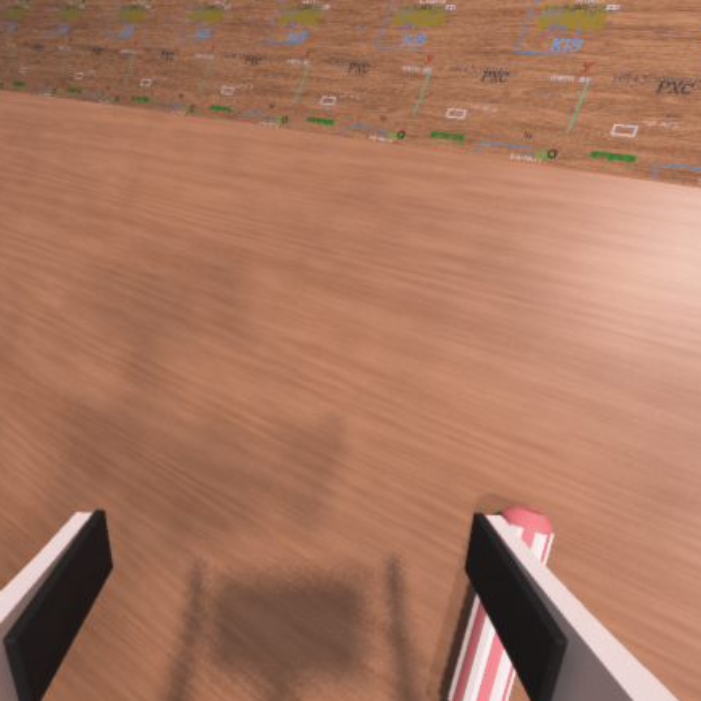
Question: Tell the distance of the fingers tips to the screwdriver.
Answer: 97 millimeters

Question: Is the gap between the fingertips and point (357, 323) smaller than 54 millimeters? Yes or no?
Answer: No

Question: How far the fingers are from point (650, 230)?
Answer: 153 millimeters

